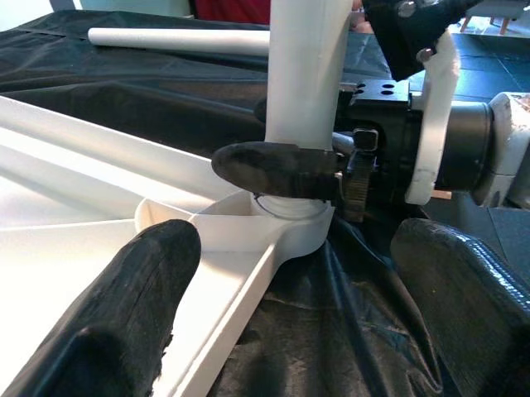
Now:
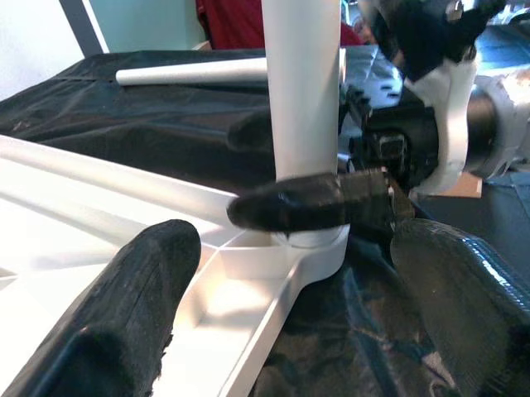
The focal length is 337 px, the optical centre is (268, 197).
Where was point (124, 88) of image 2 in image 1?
[97, 48]
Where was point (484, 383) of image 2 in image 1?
on the gripper
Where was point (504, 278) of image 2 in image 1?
on the gripper
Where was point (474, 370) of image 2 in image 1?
on the gripper
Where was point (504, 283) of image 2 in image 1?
on the gripper
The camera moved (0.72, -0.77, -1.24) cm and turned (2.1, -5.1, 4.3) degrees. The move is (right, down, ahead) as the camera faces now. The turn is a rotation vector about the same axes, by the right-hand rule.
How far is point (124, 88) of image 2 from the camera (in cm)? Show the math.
Same point in image 1: (97, 48)
Lens distortion: small
With the camera's turn undone = (97, 48) rotated by (-2.1, 5.1, -4.3) degrees = (126, 80)
Parallax in y = 80 - 88 = -8 px, too small to triangulate
Estimated depth ~ 43.7 cm
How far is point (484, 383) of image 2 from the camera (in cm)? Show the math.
Same point in image 1: it moves with the camera, so can't triangulate
Estimated depth ~ 6.4 cm
